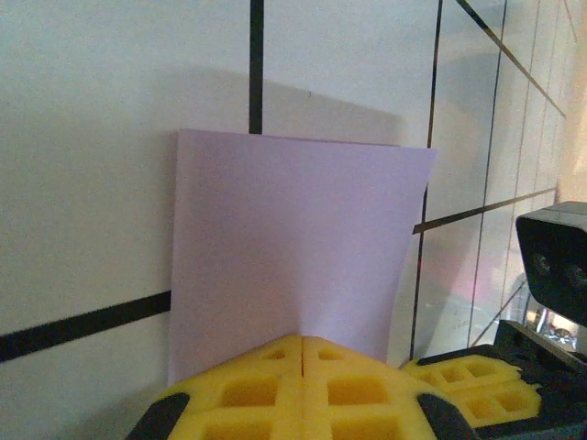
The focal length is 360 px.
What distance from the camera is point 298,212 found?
10.0 centimetres

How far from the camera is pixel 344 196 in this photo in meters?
0.116

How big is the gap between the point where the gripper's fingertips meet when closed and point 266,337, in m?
0.010

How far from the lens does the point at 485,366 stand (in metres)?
0.152

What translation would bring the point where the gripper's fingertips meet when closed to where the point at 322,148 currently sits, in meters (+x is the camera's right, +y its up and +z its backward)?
(0.007, 0.054, -0.004)

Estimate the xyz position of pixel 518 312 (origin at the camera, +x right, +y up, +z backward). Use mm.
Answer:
(259, -103, -411)

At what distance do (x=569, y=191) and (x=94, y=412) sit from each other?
0.701 metres

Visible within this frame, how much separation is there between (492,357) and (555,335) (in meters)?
0.399

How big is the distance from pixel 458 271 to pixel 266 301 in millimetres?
153

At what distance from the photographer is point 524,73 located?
27.7cm

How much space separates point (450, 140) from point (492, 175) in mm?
91

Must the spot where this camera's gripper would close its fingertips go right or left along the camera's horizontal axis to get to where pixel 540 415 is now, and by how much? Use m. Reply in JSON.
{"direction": "right", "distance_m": 0.083}

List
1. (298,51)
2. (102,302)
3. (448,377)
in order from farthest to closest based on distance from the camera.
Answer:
(448,377) > (298,51) > (102,302)

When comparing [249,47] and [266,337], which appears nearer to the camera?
[249,47]

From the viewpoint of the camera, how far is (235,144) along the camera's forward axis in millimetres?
73

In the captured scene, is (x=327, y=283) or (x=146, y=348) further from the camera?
(x=327, y=283)

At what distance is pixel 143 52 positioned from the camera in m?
0.060

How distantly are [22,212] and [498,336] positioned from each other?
0.675 feet

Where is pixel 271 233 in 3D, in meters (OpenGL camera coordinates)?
(-0.005, -0.003, -0.093)

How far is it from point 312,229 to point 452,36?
11.9 centimetres

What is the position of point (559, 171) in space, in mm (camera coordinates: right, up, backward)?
(408, 77, -546)

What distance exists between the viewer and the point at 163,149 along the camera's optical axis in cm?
6.5

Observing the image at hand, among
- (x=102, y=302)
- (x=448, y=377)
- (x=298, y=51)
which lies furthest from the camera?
(x=448, y=377)

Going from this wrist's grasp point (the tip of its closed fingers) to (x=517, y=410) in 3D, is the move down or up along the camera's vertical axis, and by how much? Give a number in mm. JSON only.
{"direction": "down", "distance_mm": 33}

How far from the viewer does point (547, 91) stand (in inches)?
14.48

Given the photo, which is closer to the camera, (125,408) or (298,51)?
(125,408)

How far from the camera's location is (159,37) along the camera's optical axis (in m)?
0.062
